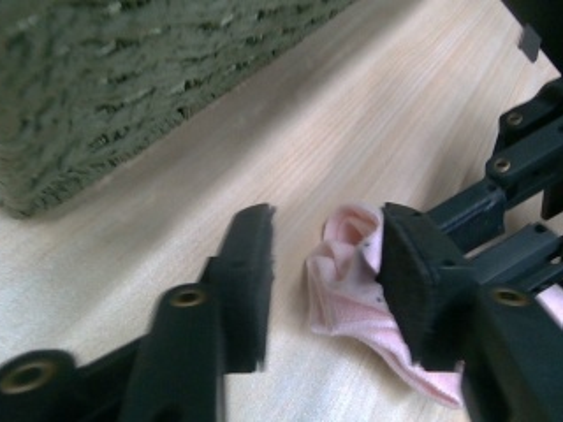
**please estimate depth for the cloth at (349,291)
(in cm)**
Approx. 11.1 cm

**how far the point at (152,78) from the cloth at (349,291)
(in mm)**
Approx. 78 mm

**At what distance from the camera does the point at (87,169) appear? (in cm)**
Approx. 10.5 cm

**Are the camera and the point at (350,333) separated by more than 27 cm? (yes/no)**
No

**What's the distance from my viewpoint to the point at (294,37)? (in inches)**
Approx. 6.6 in

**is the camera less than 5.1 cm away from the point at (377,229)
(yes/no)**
No

